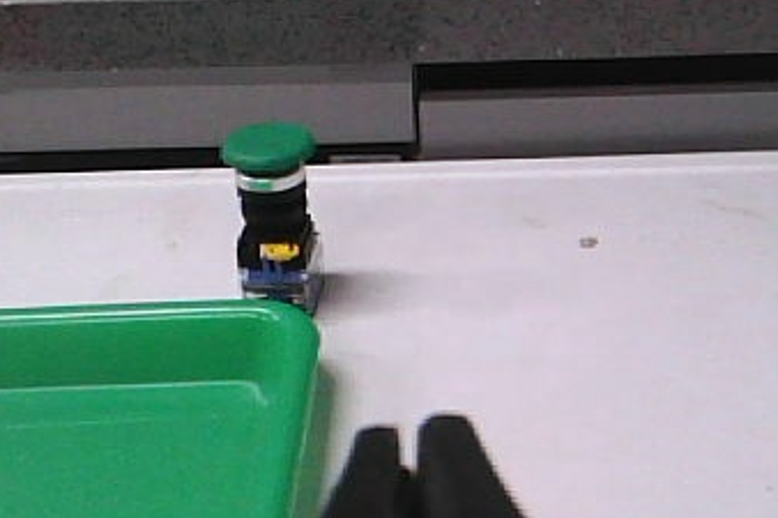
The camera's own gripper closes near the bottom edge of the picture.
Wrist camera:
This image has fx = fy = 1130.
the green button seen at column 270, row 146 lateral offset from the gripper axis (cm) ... left by 6
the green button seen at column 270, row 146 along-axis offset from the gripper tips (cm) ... 34
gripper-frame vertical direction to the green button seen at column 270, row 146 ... down
